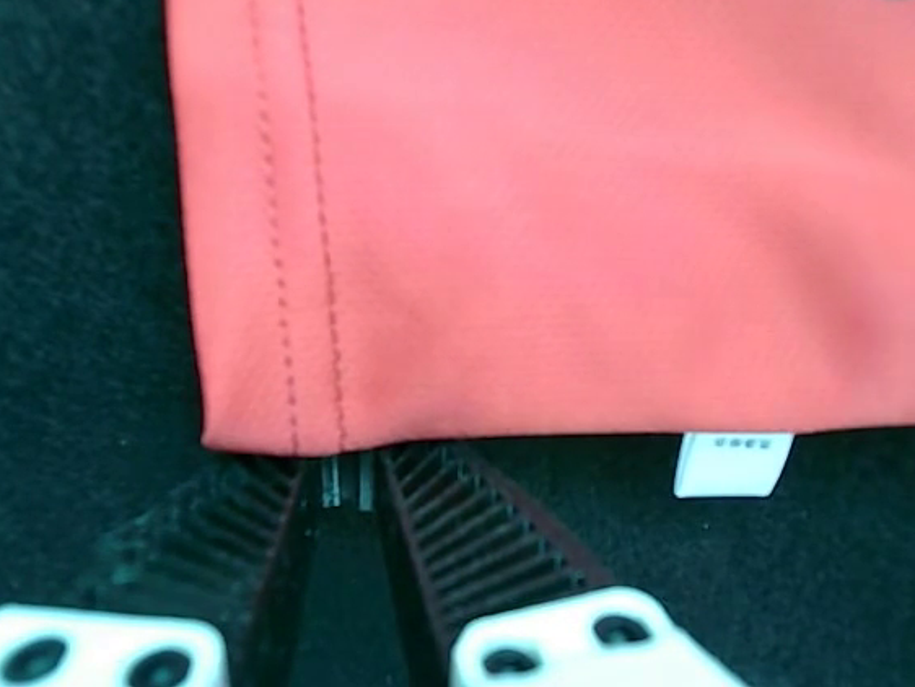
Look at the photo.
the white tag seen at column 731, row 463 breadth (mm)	17
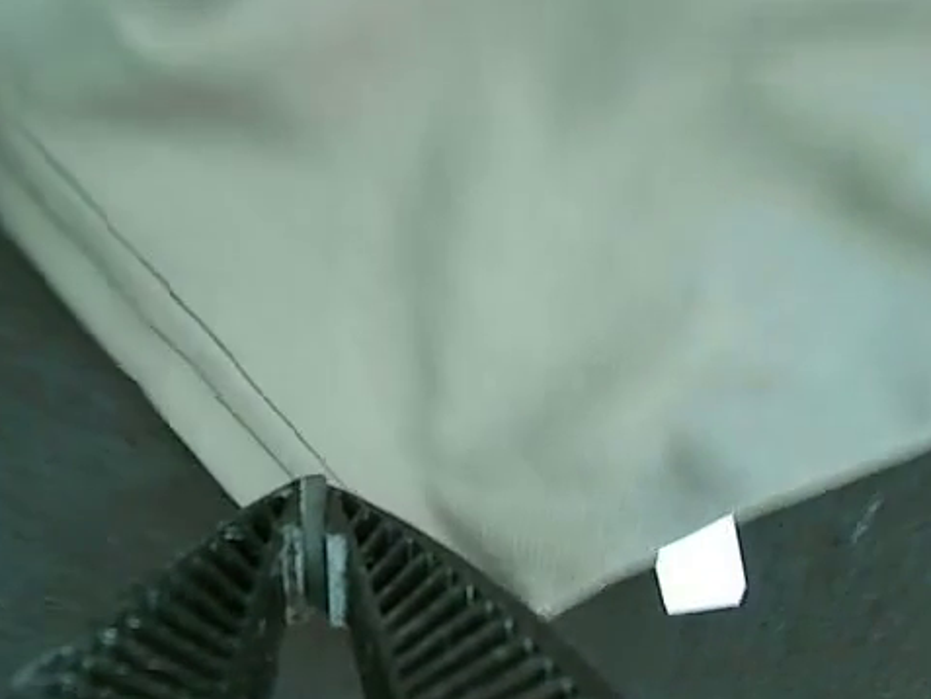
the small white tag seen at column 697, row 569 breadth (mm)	19
